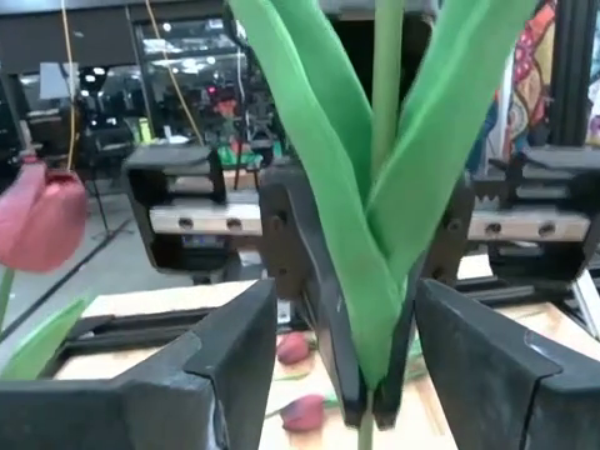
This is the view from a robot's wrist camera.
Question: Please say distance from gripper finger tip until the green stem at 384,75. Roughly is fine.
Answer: I'd put it at 6 cm.

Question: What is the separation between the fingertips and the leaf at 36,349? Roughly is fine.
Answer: 17 cm from the fingertips.

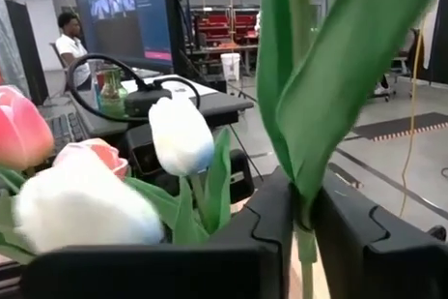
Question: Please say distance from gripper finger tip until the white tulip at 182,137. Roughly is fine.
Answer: I'd put it at 9 cm.

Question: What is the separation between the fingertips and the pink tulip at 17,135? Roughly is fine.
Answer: 17 cm from the fingertips.

